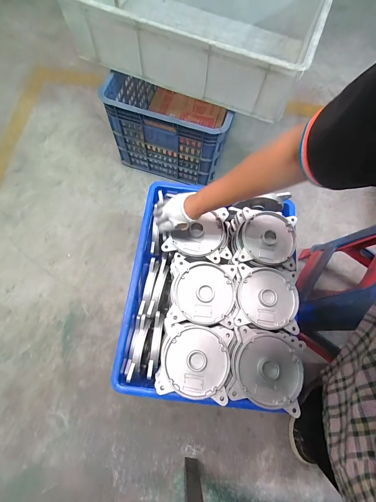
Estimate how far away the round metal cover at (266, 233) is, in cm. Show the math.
Endpoints: (235, 238), (296, 238)
Physical size ~ 16.0 cm
Apparent size = 296 - 235 = 61 px
Focal length ~ 240 px
Distance = focal length * physical size / apparent size = 240 * 16.0 / 61 = 63.0 cm
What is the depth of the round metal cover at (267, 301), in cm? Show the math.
Endpoints: (267, 267), (267, 330)
Physical size ~ 15.1 cm
Apparent size = 330 - 267 = 63 px
Distance = focal length * physical size / apparent size = 240 * 15.1 / 63 = 57.5 cm
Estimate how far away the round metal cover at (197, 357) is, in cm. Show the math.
Endpoints: (192, 323), (192, 400)
Physical size ~ 16.7 cm
Apparent size = 400 - 323 = 77 px
Distance = focal length * physical size / apparent size = 240 * 16.7 / 77 = 52.1 cm
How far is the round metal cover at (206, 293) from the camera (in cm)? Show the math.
Endpoints: (170, 293), (235, 293)
Physical size ~ 15.3 cm
Apparent size = 235 - 170 = 65 px
Distance = focal length * physical size / apparent size = 240 * 15.3 / 65 = 56.5 cm
